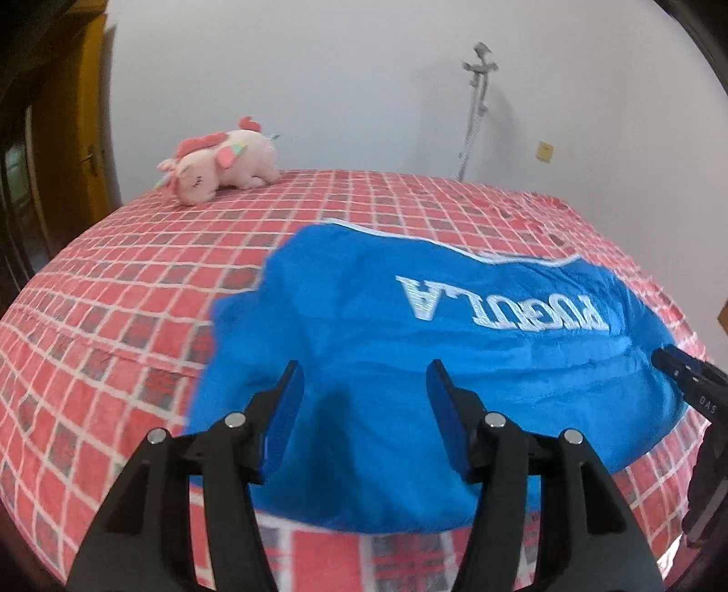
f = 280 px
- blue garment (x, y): <409, 355>
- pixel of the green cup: not in the image
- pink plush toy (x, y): <218, 164>
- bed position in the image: <136, 283>
